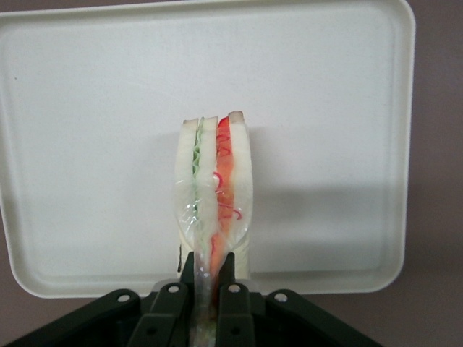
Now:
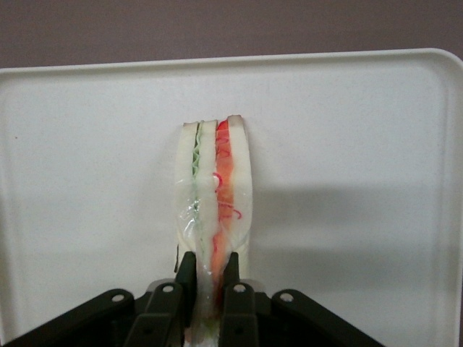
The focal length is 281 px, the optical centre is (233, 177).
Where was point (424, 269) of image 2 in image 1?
[376, 191]
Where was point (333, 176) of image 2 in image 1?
[295, 108]
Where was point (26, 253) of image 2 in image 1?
[29, 184]
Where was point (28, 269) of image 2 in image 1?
[31, 198]
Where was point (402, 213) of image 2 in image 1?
[357, 141]
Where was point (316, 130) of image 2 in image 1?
[279, 67]
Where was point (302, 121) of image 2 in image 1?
[267, 59]
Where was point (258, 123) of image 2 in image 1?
[228, 61]
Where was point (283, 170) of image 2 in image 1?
[251, 103]
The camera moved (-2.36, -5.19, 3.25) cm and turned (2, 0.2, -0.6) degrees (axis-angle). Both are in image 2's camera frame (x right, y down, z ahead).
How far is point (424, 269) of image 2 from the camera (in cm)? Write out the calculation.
Match in image 1: (376, 191)
Lens distortion: small
Without the rotation = (376, 191) rotated by (-2, -0.2, 0.6) degrees = (375, 202)
Parallax in y = 202 - 269 = -67 px
Pixels from centre = 202 - 177 = 25 px
Depth = (focal length · move down - pixels from centre · move ahead) / parallax = (281 · (-5.19) - 25 · 3.25) / (-67) = (-1458.39 - 81.25) / (-67) = -1539.64 / (-67) = 23.0 cm
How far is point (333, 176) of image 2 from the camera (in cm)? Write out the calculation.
Match in image 1: (295, 108)
Lens distortion: small
Without the rotation = (295, 108) rotated by (-2, -0.2, 0.6) degrees = (294, 119)
Parallax in y = 119 - 176 = -57 px
Pixels from centre = 119 - 177 = -58 px
Depth = (focal length · move down - pixels from centre · move ahead) / parallax = (281 · (-5.19) - (-58) · 3.25) / (-57) = (-1458.39 - (-188.5)) / (-57) = -1269.89 / (-57) = 22.3 cm
